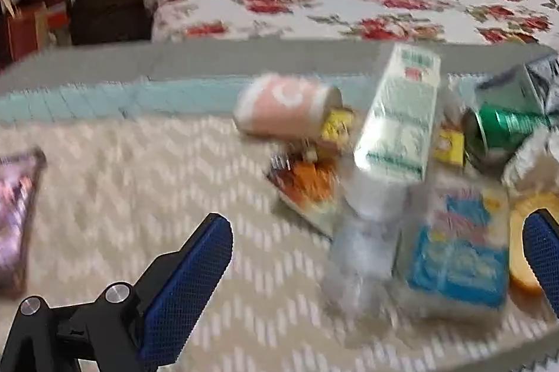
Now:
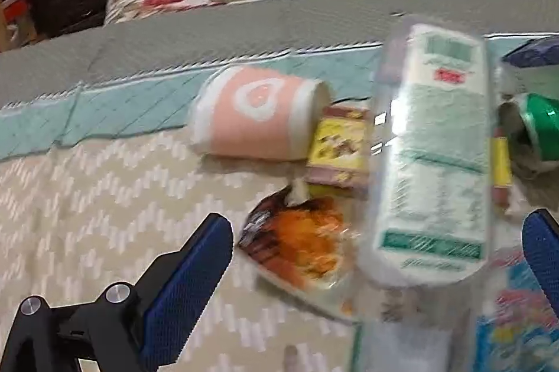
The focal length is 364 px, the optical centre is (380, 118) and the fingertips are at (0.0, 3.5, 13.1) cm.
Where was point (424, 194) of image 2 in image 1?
[387, 132]
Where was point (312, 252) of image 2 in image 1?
[316, 187]
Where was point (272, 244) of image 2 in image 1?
[290, 179]
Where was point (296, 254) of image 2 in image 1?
[305, 187]
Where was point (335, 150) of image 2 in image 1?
[340, 131]
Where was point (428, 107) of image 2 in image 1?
[397, 89]
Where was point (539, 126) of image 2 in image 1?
[486, 123]
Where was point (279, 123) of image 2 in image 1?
[302, 109]
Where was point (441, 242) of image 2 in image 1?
[394, 159]
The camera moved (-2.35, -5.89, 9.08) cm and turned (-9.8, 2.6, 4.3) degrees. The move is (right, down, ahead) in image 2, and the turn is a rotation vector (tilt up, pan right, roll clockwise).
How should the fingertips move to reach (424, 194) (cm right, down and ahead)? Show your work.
In image 1: (387, 132)
Lens distortion: small
Without the rotation = (387, 132) rotated by (9.8, -2.6, -4.3) degrees = (369, 70)
Disparity in y = 70 − 194 = -124 px
Pixels from centre = 70 − 118 = -48 px
Depth = (focal length × move down − pixels from centre × move ahead) / disparity = (364 × (-5.89) − (-48) × 9.08) / (-124) = (-2143.96 − (-435.84)) / (-124) = -1708.12 / (-124) = 13.8 cm
Right of the camera = (x − centre x) × depth / focal length = (424 − 380) × 13.8 / 364 = 1.7 cm
Down from the camera = (y − centre y) × depth / focal length = (194 − 118) × 13.8 / 364 = 2.9 cm
From the fingertips = (right, down, depth) − fingertips = (1.7, 2.9, 13.8) − (0.0, 3.5, 13.1) = (1.7, -0.6, 0.7) cm
Between the fingers? maybe
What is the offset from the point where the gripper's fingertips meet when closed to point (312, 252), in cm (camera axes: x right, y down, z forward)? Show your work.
In image 1: (316, 187)
Lens distortion: small
Without the rotation = (316, 187) rotated by (9.8, -2.6, -4.3) degrees = (303, 129)
Disparity in y = 129 − 252 = -123 px
Pixels from centre = 129 − 118 = 11 px
Depth = (focal length × move down − pixels from centre × move ahead) / disparity = (364 × (-5.89) − 11 × 9.08) / (-123) = (-2143.96 − 99.88) / (-123) = -2243.84 / (-123) = 18.2 cm
Right of the camera ≈ -3.6 cm
Down from the camera ≈ 7.1 cm
From the fingertips = (right, down, depth) − fingertips = (-3.6, 7.1, 18.2) − (0.0, 3.5, 13.1) = (-3.6, 3.6, 5.1) cm
Between the fingers? no
